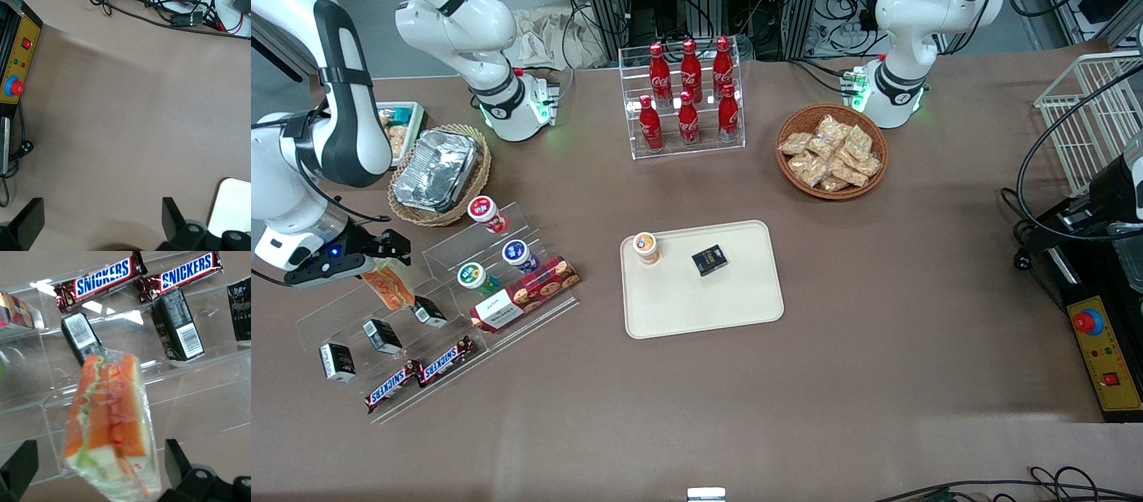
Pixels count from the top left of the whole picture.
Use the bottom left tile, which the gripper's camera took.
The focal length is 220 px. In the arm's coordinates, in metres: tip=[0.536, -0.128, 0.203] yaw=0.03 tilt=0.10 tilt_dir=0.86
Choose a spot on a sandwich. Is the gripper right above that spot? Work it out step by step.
Sandwich: at (111, 423)
Going straight down, the gripper lands at: (103, 441)
Offset right in the picture ≈ 0.005 m
Offset up in the picture ≈ 0.024 m
Picture right, in the arm's axes = (cos(yaw), sin(yaw)) = (cos(0.03), sin(0.03)) = (1.000, 0.030)
Picture up, in the arm's axes = (-sin(yaw), cos(yaw)) = (-0.030, 1.000)
Move = offset right × picture right + offset up × picture up = 0.005 × (1.000, 0.030) + 0.024 × (-0.030, 1.000) = (0.004, 0.024) m
New position = tip + move = (0.536, -0.128) + (0.004, 0.024) = (0.540, -0.104) m
Distance to move = √(0.004² + 0.024²) = 0.024 m
Lined up (within 0.02 m)? 0.024 ≥ 0.02, so no
